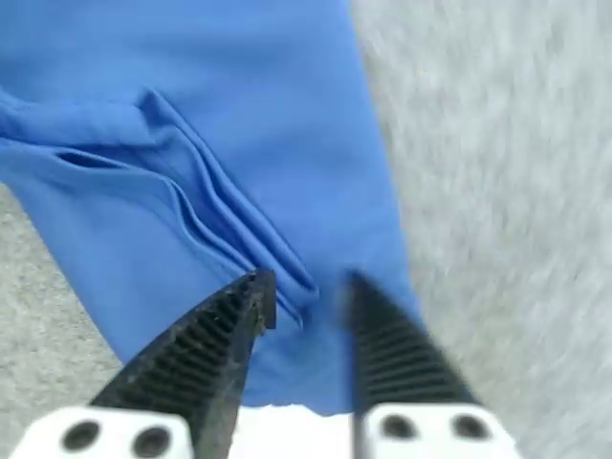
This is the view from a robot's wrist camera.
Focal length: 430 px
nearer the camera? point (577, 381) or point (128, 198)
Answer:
That would be point (128, 198).
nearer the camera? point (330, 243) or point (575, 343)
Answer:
That would be point (330, 243).
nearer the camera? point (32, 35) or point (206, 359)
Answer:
That would be point (206, 359).
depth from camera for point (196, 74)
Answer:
Point (196, 74) sits about 14.4 cm away.
